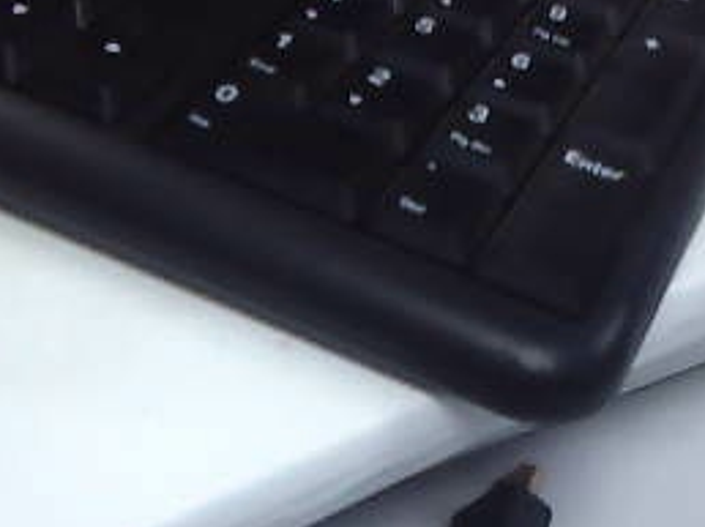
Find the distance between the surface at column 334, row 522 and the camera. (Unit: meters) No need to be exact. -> Its depth is about 0.20 meters.
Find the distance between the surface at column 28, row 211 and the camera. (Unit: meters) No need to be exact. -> Its depth is about 0.20 meters.
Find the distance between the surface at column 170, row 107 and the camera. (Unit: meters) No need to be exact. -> Its depth is about 0.20 meters.
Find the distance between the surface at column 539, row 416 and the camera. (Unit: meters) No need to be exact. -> Its depth is about 0.18 meters.
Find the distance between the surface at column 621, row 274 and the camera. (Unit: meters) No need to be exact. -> Its depth is about 0.19 meters.
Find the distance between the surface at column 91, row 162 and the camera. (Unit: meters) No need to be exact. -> Its depth is about 0.20 meters.
